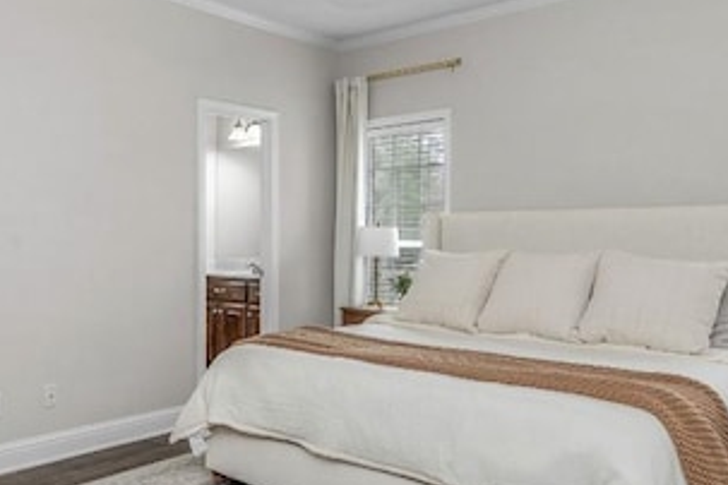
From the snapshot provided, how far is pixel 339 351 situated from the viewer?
3078 millimetres

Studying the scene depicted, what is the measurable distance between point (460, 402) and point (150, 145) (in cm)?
266

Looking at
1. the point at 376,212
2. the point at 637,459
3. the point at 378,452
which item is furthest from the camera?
the point at 376,212

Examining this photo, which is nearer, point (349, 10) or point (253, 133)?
point (349, 10)

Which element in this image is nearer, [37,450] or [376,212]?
[37,450]

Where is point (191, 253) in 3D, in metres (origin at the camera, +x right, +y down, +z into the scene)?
(-1.12, 0.07, 4.54)

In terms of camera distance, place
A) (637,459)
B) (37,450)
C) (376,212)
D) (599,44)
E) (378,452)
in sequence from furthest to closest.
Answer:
(376,212), (599,44), (37,450), (378,452), (637,459)

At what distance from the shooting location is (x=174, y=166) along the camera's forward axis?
174 inches

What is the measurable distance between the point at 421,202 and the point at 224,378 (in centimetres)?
247

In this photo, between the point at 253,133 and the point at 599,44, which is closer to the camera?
the point at 599,44

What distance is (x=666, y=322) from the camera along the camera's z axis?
3.35m

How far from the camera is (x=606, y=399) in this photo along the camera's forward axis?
231 centimetres

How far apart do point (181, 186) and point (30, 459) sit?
1.81 meters

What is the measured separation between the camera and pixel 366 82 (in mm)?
5485

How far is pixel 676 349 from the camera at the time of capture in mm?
3266

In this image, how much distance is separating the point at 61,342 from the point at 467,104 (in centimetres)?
300

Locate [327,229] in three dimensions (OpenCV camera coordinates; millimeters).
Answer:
(-301, -102, 5642)

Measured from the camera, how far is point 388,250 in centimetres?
492

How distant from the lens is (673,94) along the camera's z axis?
4.20 metres

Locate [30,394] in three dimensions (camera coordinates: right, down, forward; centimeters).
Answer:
(-177, 81, 367)

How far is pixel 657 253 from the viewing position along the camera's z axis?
4.05 metres

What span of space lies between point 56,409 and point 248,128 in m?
3.52

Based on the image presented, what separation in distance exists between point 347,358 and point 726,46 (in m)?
2.69
